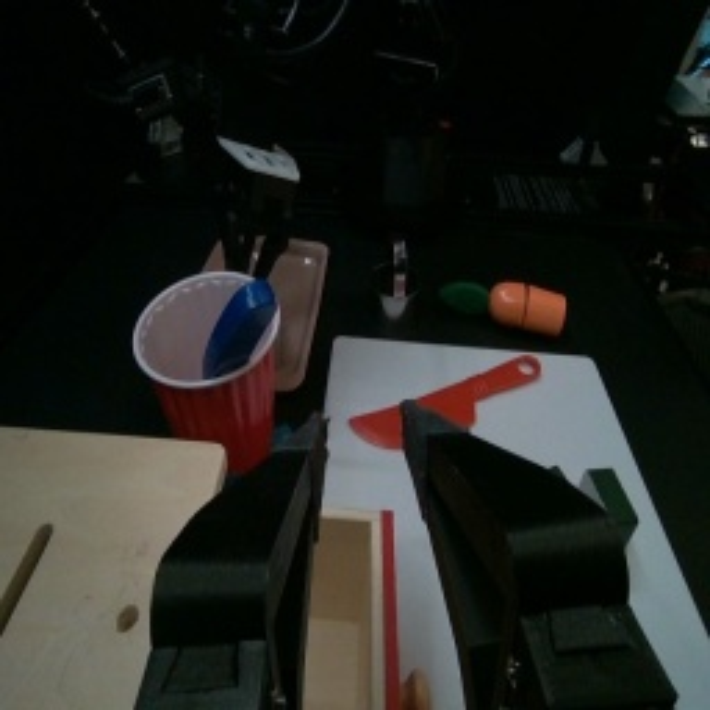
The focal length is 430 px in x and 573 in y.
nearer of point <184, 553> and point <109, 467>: point <184, 553>
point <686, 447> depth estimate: 342 millimetres
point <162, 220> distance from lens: 555 millimetres
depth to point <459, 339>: 419 millimetres
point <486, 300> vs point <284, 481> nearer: point <284, 481>
